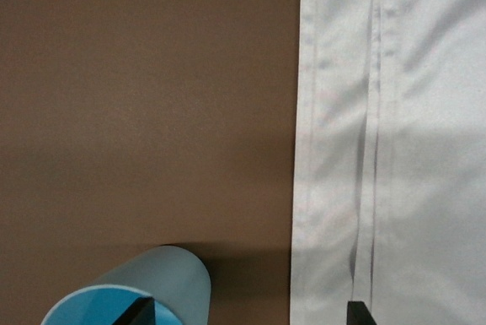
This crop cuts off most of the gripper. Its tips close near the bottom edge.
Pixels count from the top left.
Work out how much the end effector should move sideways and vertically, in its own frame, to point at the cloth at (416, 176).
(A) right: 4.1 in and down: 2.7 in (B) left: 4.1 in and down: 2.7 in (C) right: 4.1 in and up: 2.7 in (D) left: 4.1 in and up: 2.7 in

C

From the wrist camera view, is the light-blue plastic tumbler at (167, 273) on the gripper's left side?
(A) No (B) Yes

B

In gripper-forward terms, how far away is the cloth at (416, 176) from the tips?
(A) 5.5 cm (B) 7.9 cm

A

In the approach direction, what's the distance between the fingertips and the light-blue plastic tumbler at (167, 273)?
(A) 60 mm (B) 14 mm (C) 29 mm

B

